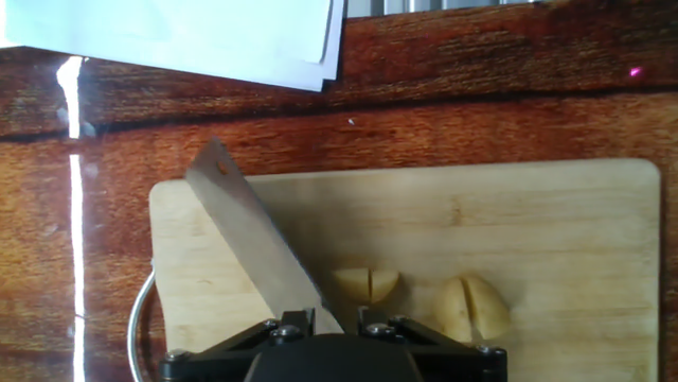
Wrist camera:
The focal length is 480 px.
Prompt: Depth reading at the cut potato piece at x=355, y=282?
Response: The camera is 31.4 cm from the cut potato piece at x=355, y=282.

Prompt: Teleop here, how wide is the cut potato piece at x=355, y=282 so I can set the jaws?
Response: Looks like 2.0 cm.

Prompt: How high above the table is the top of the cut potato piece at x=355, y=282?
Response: Its top is 2.4 cm up.

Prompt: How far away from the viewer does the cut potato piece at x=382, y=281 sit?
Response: It's 31.6 cm away.

